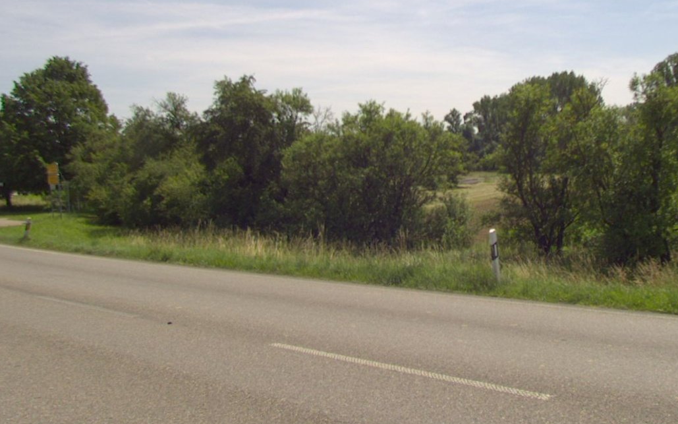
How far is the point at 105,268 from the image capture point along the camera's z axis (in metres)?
16.4

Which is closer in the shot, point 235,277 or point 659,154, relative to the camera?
point 235,277

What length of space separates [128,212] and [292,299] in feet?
96.7

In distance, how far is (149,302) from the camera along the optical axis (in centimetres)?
1020

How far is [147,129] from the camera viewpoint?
3978cm

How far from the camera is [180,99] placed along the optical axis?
41.0 m

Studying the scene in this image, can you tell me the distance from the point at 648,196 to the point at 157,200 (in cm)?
2638

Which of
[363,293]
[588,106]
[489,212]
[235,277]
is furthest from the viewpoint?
[489,212]

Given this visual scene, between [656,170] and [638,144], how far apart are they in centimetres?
136

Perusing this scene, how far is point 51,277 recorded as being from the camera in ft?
47.0

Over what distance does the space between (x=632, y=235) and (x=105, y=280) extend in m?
12.7

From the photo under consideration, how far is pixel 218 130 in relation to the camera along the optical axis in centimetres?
2825

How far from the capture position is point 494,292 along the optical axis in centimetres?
1020

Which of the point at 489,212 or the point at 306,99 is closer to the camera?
the point at 489,212

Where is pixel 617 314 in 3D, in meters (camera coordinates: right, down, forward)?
(3.47, 1.24, 8.01)

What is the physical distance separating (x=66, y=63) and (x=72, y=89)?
152 inches

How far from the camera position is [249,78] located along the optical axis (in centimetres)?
3146

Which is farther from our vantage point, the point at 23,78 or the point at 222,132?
the point at 23,78

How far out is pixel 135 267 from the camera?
54.1ft

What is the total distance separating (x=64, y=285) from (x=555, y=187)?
13568 millimetres

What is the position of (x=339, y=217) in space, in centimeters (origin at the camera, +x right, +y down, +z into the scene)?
(5, 21, 2437)

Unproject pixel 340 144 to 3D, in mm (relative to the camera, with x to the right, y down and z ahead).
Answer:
(101, -2513, 25343)

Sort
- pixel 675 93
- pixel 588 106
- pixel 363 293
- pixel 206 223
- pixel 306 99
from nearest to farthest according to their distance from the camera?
pixel 363 293, pixel 675 93, pixel 588 106, pixel 306 99, pixel 206 223
